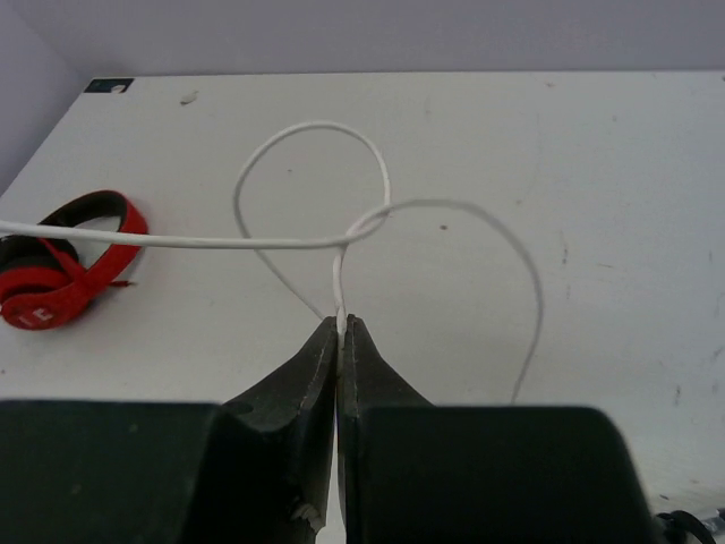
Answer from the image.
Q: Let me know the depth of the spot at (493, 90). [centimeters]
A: 49.6
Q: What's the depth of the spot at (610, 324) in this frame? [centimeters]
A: 34.6
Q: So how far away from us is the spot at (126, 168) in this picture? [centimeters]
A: 63.2
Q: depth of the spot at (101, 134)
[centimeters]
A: 69.5
